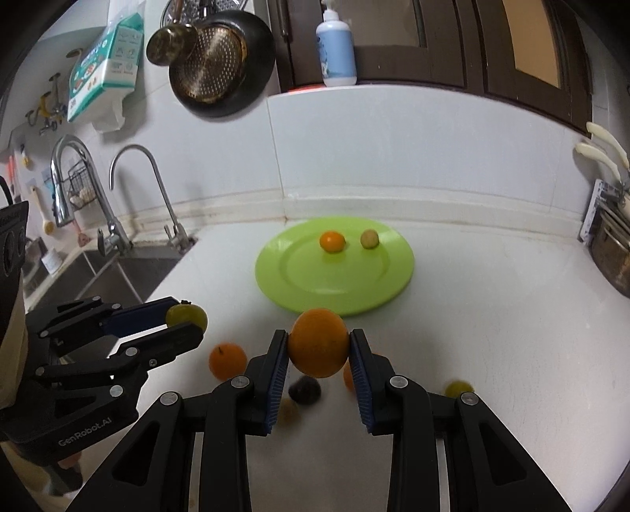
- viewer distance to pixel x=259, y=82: 31 cm
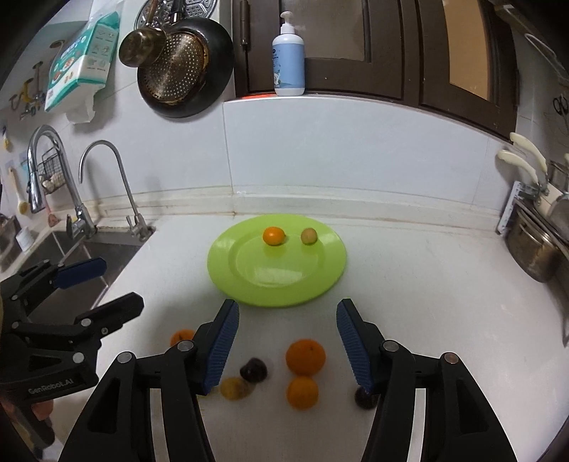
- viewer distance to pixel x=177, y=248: 39 cm
